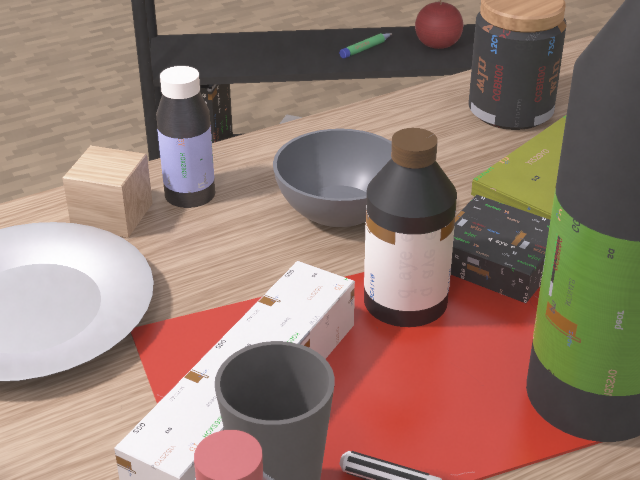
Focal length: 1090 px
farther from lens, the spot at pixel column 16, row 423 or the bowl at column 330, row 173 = the bowl at column 330, row 173
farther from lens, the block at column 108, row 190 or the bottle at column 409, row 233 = the block
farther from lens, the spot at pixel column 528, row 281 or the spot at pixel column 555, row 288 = the spot at pixel column 528, row 281
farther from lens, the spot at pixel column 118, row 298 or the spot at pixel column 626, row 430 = the spot at pixel column 118, row 298
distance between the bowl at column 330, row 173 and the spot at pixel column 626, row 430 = 35 centimeters
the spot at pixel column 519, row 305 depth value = 79 centimeters
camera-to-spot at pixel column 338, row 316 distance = 74 centimeters
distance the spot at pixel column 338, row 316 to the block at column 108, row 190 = 22 centimeters
